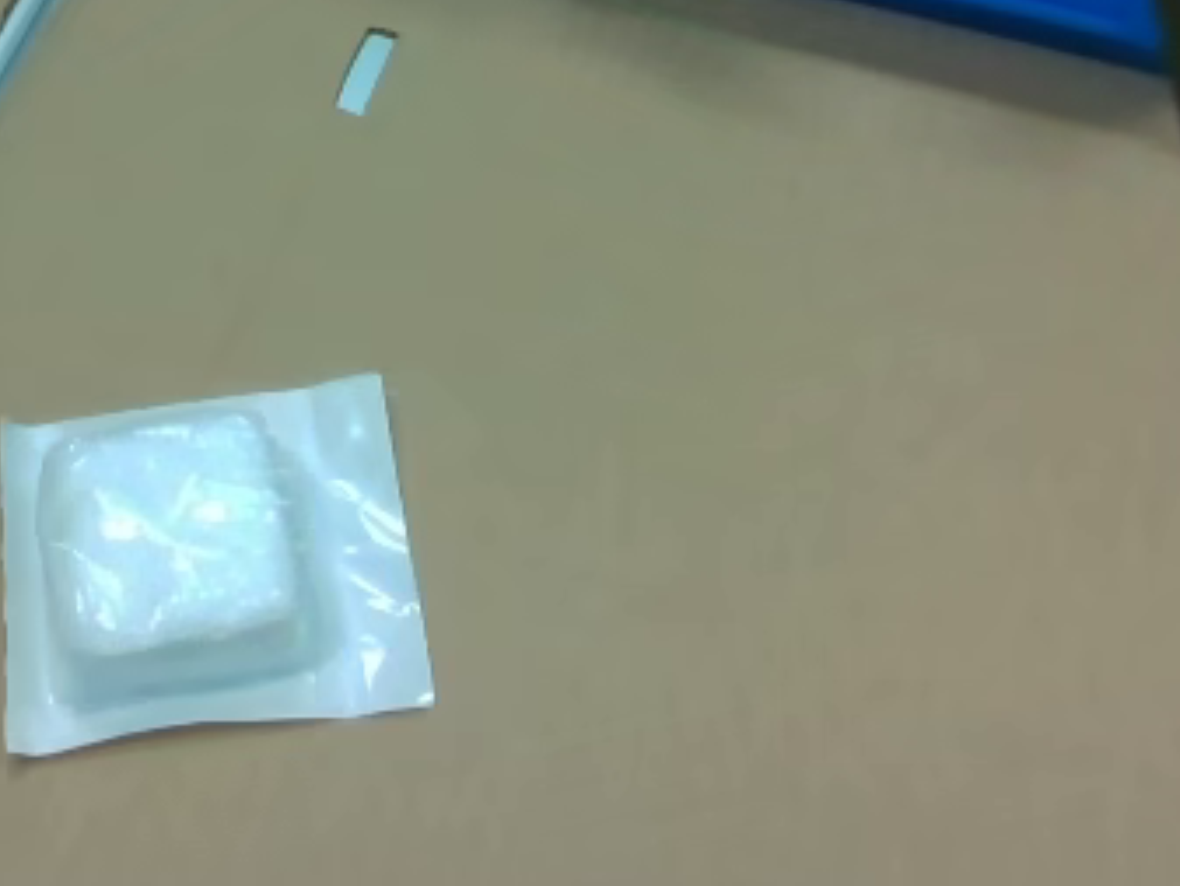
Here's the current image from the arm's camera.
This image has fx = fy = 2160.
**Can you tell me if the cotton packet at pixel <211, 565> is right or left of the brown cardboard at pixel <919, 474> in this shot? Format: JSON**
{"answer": "left"}

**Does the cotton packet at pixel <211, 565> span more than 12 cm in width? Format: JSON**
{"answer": false}

